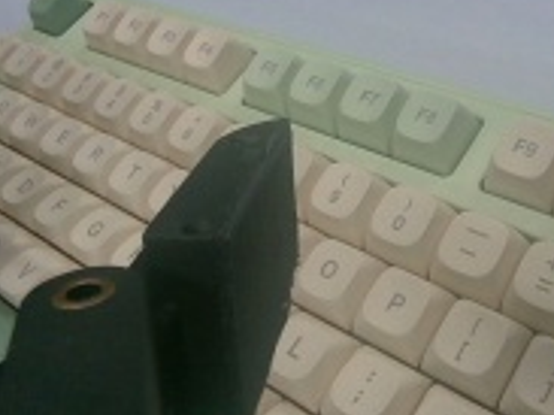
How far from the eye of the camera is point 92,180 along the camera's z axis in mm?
211

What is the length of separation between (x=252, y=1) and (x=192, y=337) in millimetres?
244

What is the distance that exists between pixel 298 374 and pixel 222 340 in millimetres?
69

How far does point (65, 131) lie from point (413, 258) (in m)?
0.130

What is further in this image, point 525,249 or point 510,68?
point 510,68

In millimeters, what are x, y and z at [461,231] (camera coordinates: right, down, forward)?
(41, 6, 143)

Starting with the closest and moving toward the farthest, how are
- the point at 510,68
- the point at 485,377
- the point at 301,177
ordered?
the point at 485,377 < the point at 301,177 < the point at 510,68

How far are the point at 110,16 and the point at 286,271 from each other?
0.179 metres

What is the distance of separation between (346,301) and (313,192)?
3.1cm

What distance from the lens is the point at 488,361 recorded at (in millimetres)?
127

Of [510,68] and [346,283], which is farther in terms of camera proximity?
[510,68]

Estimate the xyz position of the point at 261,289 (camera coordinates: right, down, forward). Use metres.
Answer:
(-0.001, 0.011, 0.088)

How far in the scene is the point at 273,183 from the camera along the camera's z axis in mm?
95

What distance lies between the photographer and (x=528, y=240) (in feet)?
0.469

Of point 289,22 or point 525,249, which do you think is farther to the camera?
point 289,22

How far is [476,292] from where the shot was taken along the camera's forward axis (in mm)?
138

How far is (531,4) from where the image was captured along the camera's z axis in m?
0.232

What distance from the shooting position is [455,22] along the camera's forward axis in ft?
0.790

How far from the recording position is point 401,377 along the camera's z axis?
0.134m

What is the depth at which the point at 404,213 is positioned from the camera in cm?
15.2

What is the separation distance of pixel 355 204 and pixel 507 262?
0.132ft

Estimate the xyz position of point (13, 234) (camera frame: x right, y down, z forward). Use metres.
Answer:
(-0.073, 0.007, 0.208)

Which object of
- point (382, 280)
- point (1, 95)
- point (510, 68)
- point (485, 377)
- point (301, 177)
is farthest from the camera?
point (1, 95)
